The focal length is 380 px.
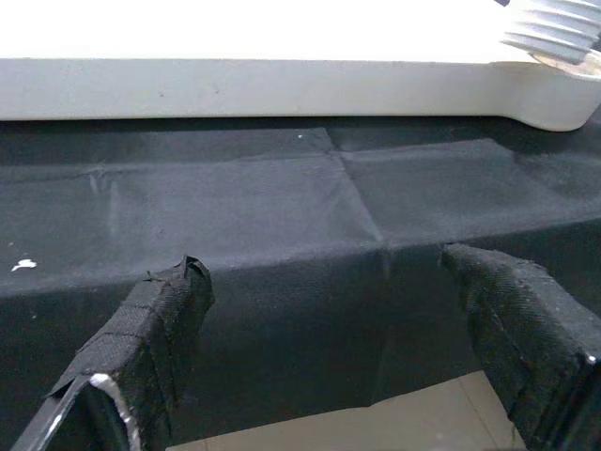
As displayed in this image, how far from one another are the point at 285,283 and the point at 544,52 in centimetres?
21.2

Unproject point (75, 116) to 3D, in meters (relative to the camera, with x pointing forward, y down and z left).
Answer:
(0.212, -0.061, 0.127)

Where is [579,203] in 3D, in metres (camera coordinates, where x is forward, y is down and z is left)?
(0.200, -0.012, -0.146)

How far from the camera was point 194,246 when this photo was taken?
0.161 metres

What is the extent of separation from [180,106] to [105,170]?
57mm

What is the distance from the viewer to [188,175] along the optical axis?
194 mm

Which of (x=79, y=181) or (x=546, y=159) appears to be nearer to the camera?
(x=79, y=181)

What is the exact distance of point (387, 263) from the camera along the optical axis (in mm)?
168

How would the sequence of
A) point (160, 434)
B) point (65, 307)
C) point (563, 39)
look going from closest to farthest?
point (160, 434), point (65, 307), point (563, 39)

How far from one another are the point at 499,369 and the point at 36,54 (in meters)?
0.236

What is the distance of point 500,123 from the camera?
259mm

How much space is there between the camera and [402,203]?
18.9 cm

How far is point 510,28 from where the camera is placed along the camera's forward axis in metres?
0.236

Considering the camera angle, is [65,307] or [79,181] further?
[79,181]

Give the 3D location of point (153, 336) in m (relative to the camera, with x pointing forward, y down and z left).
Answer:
(0.070, 0.020, 0.028)

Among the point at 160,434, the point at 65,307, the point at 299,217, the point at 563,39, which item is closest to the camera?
the point at 160,434

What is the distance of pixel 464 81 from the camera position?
232 millimetres

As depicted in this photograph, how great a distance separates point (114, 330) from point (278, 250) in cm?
9.8

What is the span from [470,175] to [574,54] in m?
0.102

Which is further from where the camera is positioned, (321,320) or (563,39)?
(563,39)

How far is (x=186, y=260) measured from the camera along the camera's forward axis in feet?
0.320

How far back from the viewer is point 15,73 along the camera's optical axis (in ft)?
0.626

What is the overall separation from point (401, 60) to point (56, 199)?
19.5 centimetres
